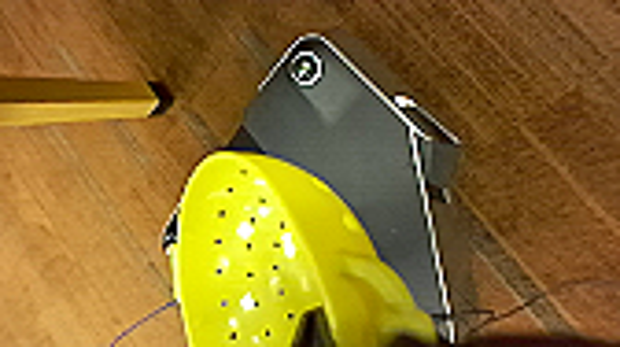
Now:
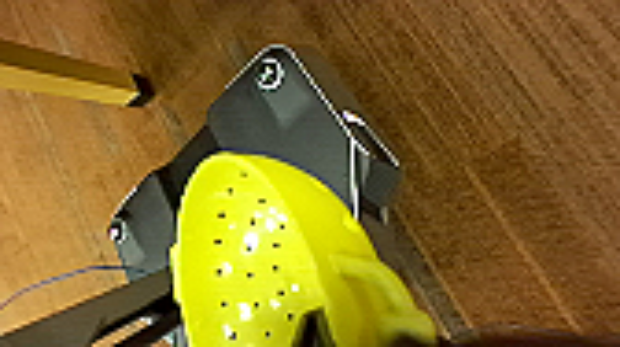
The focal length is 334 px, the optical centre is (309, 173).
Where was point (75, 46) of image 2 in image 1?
[83, 63]
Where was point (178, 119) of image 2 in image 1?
[203, 120]
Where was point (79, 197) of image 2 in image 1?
[118, 211]
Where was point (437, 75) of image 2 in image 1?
[478, 32]
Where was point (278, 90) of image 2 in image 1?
[319, 83]
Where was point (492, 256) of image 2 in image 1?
[559, 214]
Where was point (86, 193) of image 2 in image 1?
[125, 207]
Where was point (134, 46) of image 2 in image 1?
[143, 52]
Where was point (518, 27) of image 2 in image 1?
out of view
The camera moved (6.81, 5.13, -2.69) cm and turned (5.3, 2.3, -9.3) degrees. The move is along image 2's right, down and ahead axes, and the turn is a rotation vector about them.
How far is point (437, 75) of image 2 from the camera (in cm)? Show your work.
Match in image 1: (478, 32)
Lens distortion: small
With the camera's turn undone = (478, 32) rotated by (-5.3, -2.3, 9.3) degrees = (474, 96)
Shift in x = 474 − 437 = 37 px
Pixels from centre = 474 − 309 = 165 px
Depth = (focal length × move right − pixels from centre × move ahead) ÷ shift = (334 × 6.81 − 165 × (-2.69)) ÷ 37 = (2274.54 − (-443.85)) ÷ 37 = 2718.39 ÷ 37 = 73.5 cm
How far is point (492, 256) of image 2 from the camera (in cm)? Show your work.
Match in image 1: (559, 214)
Lens distortion: small
With the camera's turn undone = (559, 214) rotated by (-5.3, -2.3, 9.3) degrees = (531, 283)
Shift in x = 531 − 492 = 39 px
Pixels from centre = 531 − 309 = 222 px
Depth = (focal length × move right − pixels from centre × move ahead) ÷ shift = (334 × 6.81 − 222 × (-2.69)) ÷ 39 = (2274.54 − (-597.18)) ÷ 39 = 2871.72 ÷ 39 = 73.6 cm
